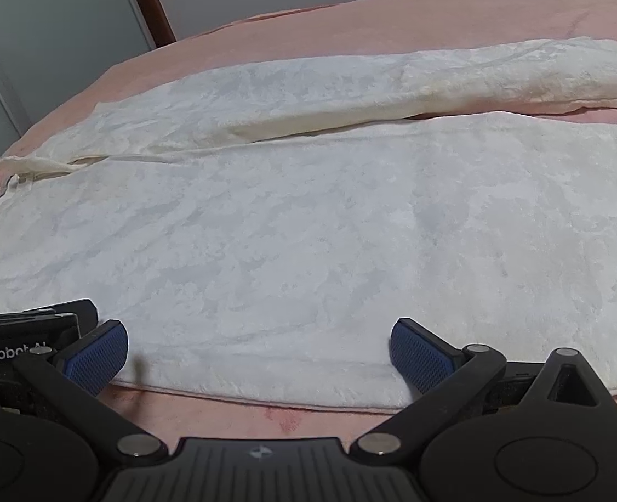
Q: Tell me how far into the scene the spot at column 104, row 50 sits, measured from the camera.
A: 120.1 centimeters
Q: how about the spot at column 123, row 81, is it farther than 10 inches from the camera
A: yes
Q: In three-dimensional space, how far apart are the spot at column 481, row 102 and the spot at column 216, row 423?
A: 23.8 centimeters
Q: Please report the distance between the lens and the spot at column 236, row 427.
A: 14.1 centimeters
